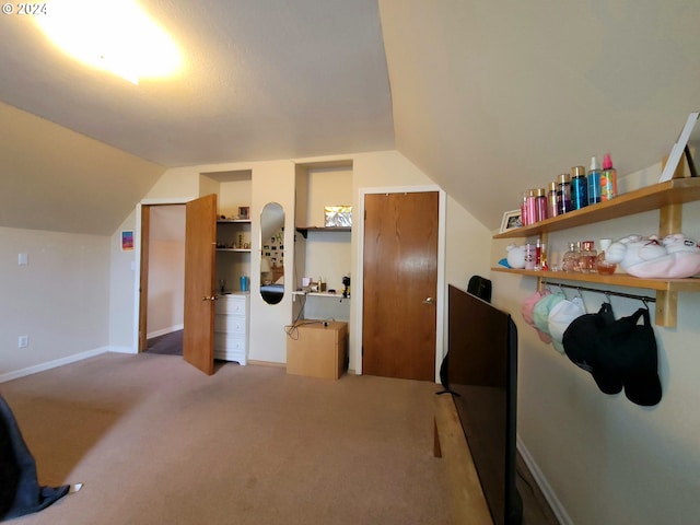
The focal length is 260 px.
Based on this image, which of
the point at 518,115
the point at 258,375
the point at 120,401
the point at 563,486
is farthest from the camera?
the point at 258,375

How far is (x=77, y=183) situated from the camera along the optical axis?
290 centimetres

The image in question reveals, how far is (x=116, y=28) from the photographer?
140 centimetres

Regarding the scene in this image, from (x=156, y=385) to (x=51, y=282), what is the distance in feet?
6.23

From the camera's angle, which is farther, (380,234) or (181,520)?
(380,234)

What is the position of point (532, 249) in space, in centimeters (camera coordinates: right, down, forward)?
(107, -7, 154)

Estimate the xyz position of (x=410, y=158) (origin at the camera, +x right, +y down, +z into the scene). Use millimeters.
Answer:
(638, -1098, 2770)

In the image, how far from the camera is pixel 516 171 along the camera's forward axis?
1.46 meters

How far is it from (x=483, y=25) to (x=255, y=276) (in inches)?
119

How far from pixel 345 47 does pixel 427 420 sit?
2.68 metres

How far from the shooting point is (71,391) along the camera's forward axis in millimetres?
2527

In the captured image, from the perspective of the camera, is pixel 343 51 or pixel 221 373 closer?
pixel 343 51

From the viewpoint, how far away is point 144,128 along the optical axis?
244 cm

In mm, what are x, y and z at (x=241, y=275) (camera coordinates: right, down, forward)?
(-1545, 179, 3740)

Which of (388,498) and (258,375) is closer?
(388,498)

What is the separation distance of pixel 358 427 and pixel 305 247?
2111mm

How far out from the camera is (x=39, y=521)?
129cm

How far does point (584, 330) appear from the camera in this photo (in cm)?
97

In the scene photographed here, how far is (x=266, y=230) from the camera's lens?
326 centimetres

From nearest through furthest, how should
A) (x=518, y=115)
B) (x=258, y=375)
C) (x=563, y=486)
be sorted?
(x=518, y=115) < (x=563, y=486) < (x=258, y=375)

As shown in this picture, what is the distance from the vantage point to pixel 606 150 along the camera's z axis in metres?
0.96

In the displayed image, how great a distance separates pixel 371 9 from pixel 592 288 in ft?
5.46

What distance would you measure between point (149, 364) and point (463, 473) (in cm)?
362
